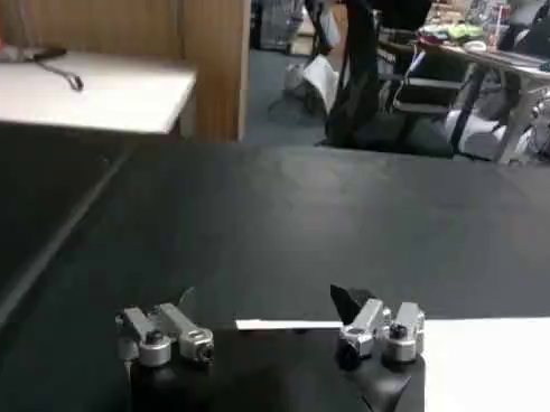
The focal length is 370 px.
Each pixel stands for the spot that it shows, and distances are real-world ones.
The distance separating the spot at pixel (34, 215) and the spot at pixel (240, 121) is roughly 73.4 centimeters.
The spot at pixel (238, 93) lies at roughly 99.8 centimeters from the camera.
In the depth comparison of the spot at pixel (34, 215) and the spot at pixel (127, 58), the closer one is the spot at pixel (34, 215).
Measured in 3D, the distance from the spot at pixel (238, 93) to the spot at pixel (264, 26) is 556.7 centimeters.
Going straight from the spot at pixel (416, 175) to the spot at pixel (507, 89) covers 284.0 centimeters.
